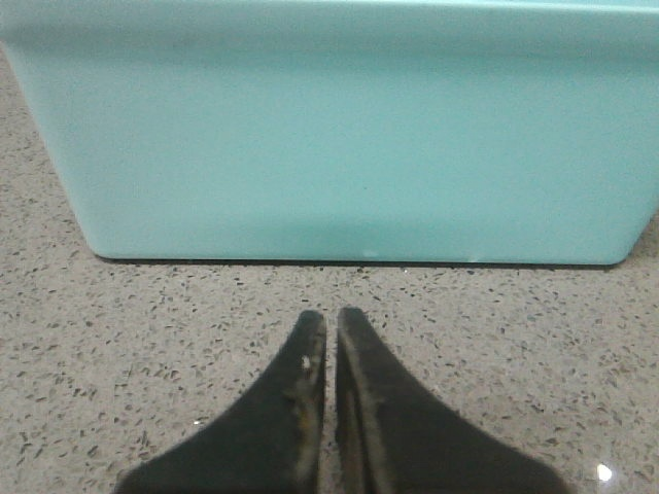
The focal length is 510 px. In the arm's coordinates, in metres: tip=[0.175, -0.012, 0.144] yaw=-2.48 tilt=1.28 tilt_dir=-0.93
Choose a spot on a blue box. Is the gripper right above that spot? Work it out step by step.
Blue box: pixel (341, 133)
Spot straight below the gripper: (313, 467)
Gap right in the image ~ 0.002 m
Gap up in the image ~ 0.079 m
Image right, in the arm's axes = (cos(yaw), sin(yaw)) = (cos(-2.48), sin(-2.48)) = (-0.789, -0.614)
Image up, in the arm's axes = (-sin(yaw), cos(yaw)) = (0.614, -0.789)
Move = gap right * image right + gap up * image up = 0.002 * (-0.789, -0.614) + 0.079 * (0.614, -0.789) = (0.047, -0.064) m
Target = tip + move = (0.175, -0.012) + (0.047, -0.064) = (0.222, -0.076) m
Length of the move = sqrt(0.047**2 + (-0.064)**2) = 0.079 m
Lined up (within 0.02 m)? 0.079 >= 0.02, so no
